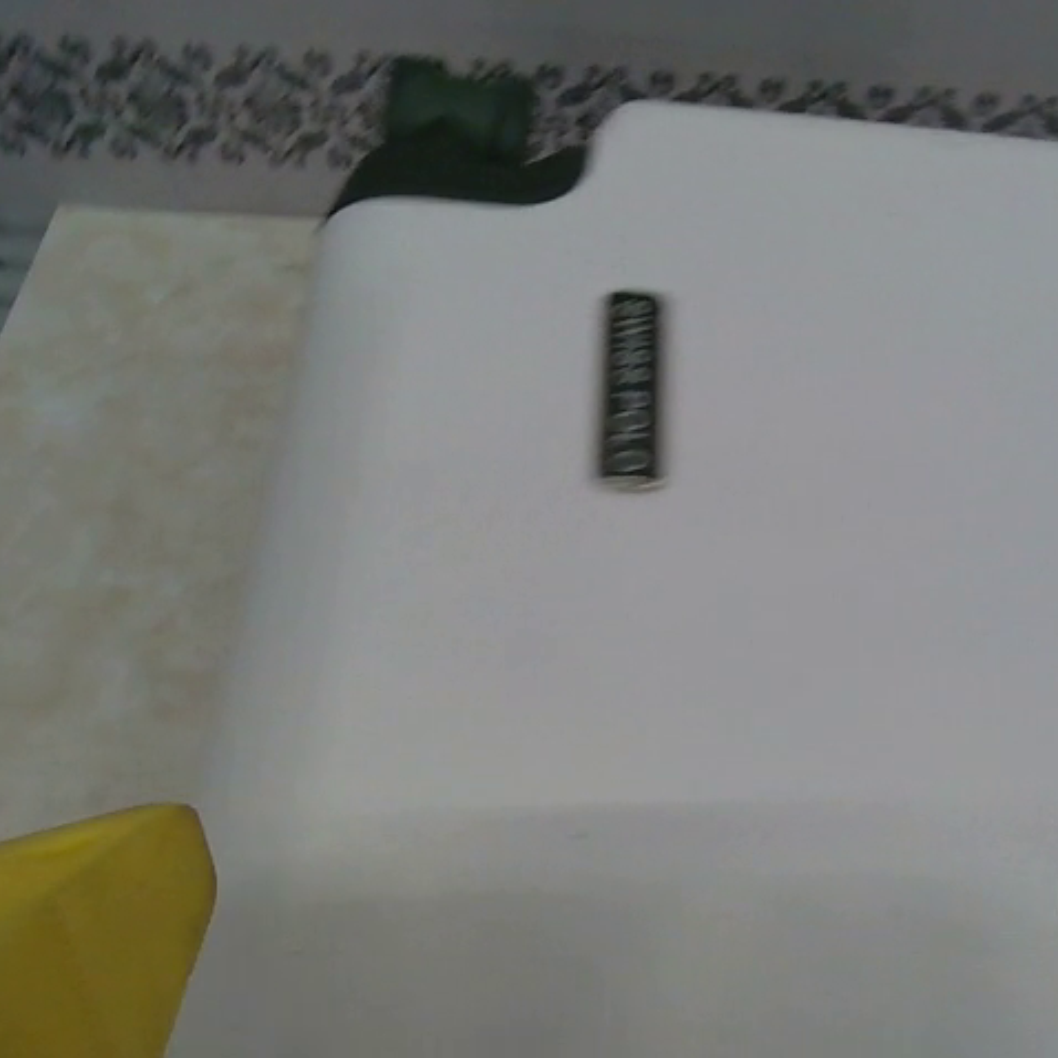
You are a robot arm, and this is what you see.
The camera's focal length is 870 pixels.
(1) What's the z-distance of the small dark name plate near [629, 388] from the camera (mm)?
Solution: 202 mm
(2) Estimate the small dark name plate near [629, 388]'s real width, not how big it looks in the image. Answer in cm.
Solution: 1.3 cm
